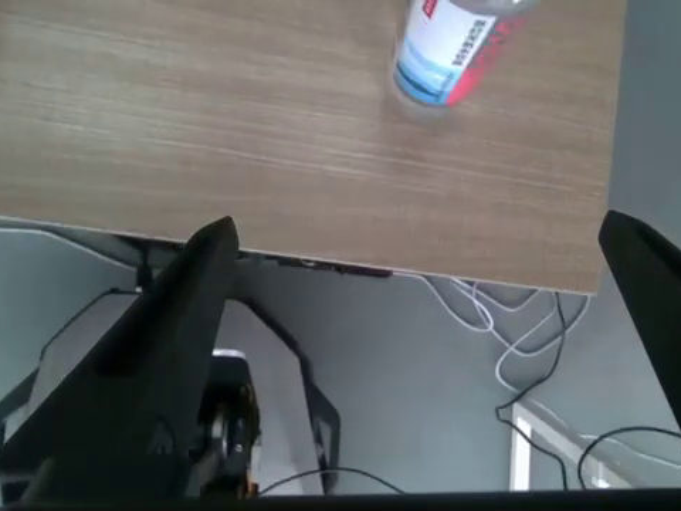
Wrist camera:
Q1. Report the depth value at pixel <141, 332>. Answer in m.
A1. 0.086 metres or so.

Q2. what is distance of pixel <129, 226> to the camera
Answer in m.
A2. The depth is 0.330 metres.

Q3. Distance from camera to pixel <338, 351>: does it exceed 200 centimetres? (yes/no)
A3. no

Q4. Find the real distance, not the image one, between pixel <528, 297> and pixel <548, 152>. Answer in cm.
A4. 84.6 centimetres

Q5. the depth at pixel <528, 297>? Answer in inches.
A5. Around 43.8 inches.

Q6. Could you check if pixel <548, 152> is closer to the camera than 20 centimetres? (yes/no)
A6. no

